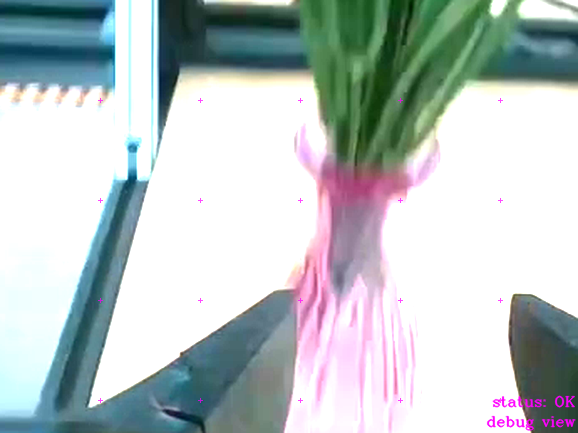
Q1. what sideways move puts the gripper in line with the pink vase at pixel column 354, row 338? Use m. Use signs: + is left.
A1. 0.011

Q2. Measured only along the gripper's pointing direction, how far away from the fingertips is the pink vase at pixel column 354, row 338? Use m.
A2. 0.045

